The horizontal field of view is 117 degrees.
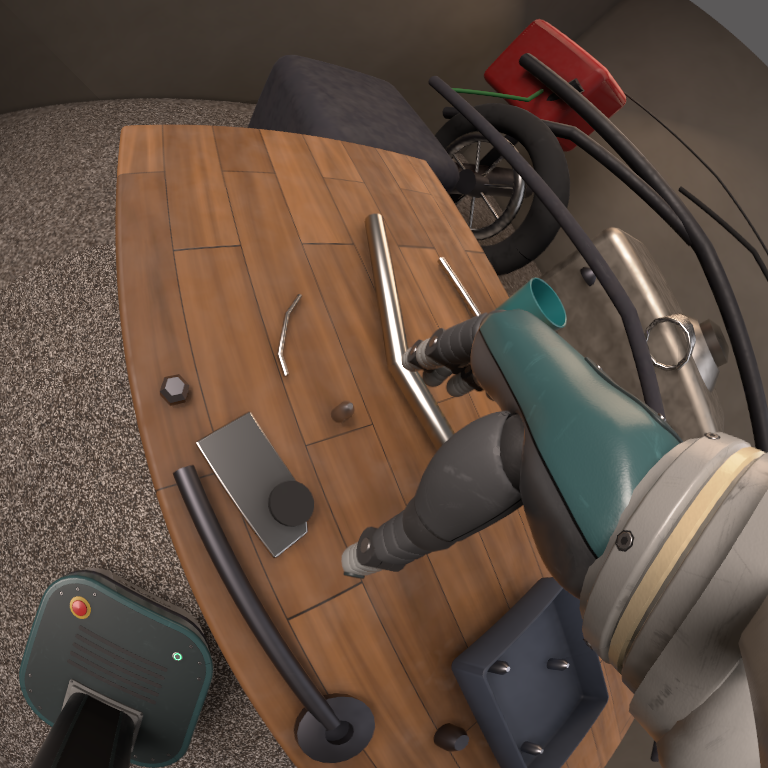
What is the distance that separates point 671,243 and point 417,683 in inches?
101.60

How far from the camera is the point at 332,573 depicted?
30.7 cm

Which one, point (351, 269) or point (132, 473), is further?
point (132, 473)

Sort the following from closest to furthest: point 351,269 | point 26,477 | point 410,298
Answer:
1. point 351,269
2. point 410,298
3. point 26,477

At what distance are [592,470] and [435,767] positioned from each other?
0.443 m

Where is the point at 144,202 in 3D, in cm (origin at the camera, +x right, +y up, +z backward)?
(-27.9, 21.2, -33.9)

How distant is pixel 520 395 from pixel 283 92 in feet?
5.035

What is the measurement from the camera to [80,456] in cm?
76.1

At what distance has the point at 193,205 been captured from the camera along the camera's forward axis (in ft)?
1.227

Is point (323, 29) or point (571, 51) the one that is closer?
point (571, 51)

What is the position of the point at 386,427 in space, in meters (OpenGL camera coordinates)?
(0.003, -0.047, -0.399)

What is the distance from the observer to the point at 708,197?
146.2 cm

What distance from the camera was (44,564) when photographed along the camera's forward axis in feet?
1.954

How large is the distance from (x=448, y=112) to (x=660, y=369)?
154.5 cm

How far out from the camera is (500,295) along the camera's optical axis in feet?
2.075

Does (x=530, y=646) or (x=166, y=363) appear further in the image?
(x=530, y=646)

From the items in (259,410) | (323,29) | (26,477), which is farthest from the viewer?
(323,29)

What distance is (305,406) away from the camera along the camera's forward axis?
35.9 cm

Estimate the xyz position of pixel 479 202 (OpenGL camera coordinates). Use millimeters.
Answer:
(712, 1353, -2511)

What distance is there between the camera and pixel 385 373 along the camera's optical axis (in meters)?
0.427

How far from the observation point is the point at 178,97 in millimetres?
1399

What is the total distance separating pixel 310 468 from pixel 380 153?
0.605 m

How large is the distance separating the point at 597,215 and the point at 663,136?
772 millimetres
